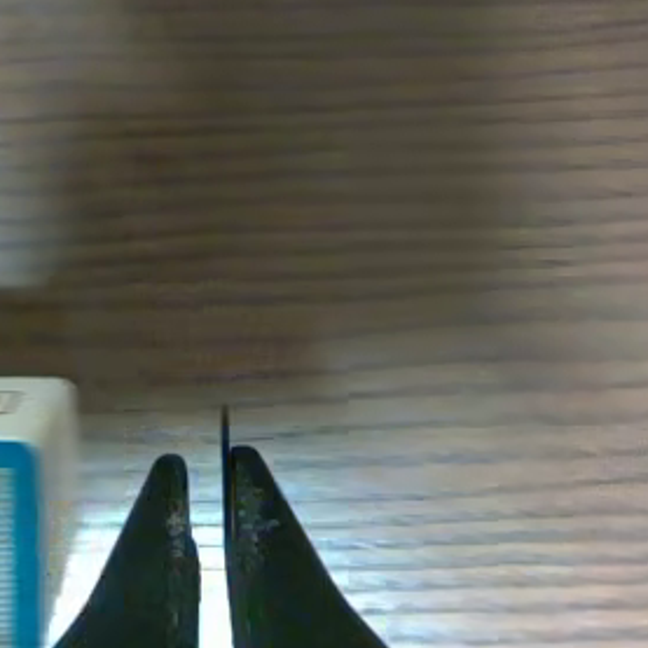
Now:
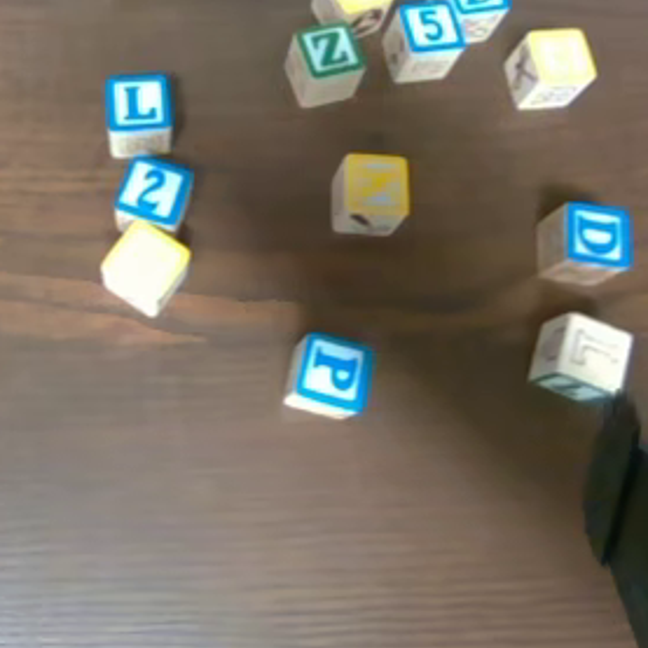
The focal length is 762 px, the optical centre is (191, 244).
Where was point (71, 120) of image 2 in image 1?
out of view
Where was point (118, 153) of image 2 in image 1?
out of view
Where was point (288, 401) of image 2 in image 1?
out of view
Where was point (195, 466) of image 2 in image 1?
out of view
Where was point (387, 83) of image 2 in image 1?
out of view
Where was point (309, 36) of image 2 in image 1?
out of view
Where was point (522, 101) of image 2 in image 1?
out of view
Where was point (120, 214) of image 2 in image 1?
out of view
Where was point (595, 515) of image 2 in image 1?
on the gripper
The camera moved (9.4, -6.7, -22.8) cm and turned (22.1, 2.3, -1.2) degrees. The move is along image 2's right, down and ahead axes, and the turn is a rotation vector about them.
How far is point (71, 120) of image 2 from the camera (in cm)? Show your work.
Match in image 1: out of view, so can't triangulate
Depth by eye ≈ 39.8 cm
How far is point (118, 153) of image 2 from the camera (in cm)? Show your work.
Match in image 1: out of view, so can't triangulate
Depth by eye ≈ 38.6 cm
